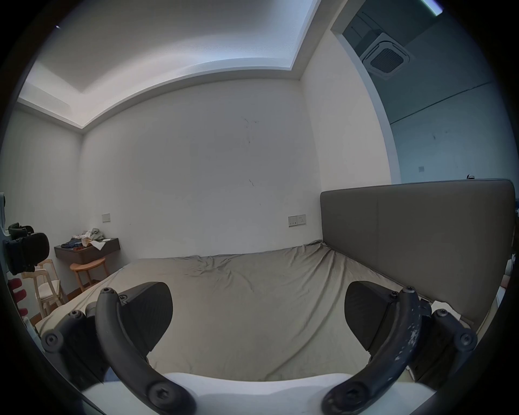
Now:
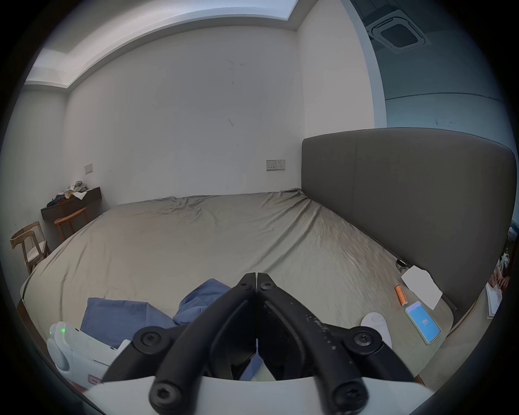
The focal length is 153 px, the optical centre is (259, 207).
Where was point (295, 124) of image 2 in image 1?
[311, 178]
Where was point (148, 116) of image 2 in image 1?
[168, 174]
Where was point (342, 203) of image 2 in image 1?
[367, 255]
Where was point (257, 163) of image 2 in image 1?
[279, 220]
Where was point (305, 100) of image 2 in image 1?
[318, 153]
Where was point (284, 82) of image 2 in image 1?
[297, 137]
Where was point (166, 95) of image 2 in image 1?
[185, 153]
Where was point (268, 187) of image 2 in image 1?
[291, 242]
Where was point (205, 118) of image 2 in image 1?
[225, 178]
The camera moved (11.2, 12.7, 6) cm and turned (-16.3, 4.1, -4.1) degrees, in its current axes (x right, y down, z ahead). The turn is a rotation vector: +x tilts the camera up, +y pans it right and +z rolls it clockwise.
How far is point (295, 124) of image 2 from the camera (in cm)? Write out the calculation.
Match in image 1: (311, 178)
Lens distortion: too large to triangulate
Estimated depth ≈ 128.2 cm
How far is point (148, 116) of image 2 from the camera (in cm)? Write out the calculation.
Match in image 1: (168, 174)
Lens distortion: too large to triangulate
Estimated depth ≈ 103.4 cm
